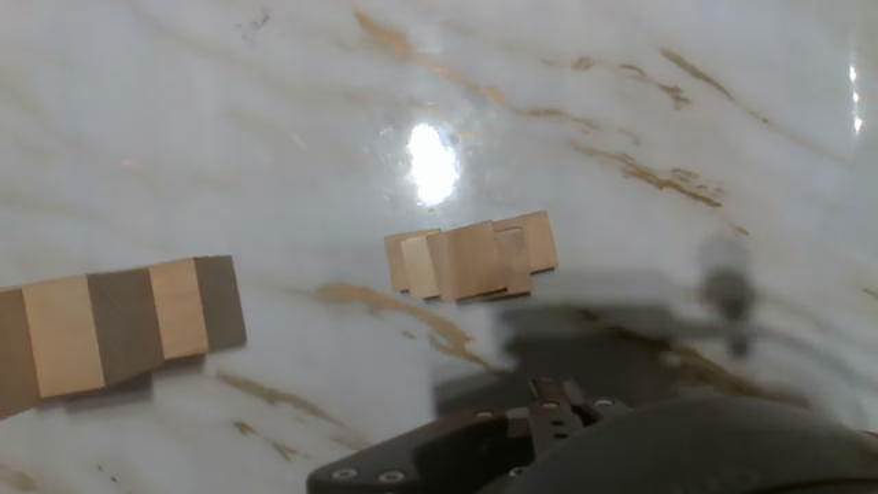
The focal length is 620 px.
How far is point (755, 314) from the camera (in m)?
0.351
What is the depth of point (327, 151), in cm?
35.3
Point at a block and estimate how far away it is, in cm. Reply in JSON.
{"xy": [531, 224], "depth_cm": 32.2}
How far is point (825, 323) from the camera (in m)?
0.350
